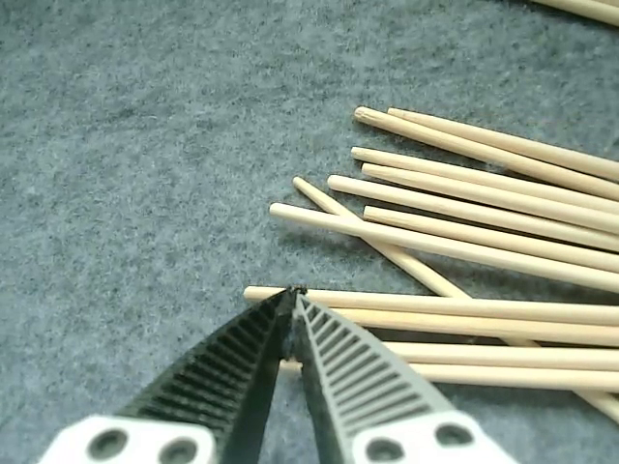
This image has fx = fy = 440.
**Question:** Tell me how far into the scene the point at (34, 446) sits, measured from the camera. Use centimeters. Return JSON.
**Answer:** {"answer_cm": 17.0}

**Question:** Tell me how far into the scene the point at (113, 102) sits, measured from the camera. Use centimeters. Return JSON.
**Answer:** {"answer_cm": 21.0}

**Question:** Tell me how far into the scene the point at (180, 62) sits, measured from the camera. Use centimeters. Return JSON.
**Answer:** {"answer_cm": 20.6}

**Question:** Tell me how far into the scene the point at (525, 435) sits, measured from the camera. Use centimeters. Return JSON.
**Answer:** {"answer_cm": 12.9}

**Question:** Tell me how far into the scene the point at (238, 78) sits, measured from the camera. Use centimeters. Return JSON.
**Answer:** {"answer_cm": 19.4}

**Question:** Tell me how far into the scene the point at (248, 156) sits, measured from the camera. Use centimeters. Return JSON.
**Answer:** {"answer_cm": 18.2}

